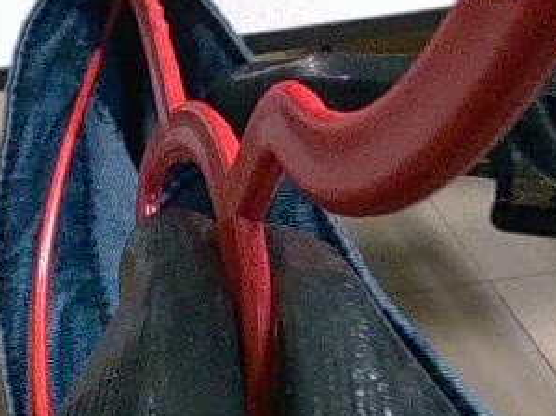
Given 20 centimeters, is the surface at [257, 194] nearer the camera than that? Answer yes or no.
yes
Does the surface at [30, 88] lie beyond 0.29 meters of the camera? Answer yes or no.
no
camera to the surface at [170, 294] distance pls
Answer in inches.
roughly 2.8 inches
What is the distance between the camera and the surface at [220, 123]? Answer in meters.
roughly 0.099 meters
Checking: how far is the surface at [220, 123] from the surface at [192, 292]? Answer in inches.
roughly 1.3 inches
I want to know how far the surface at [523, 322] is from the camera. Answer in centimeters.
roughly 122.6 centimeters
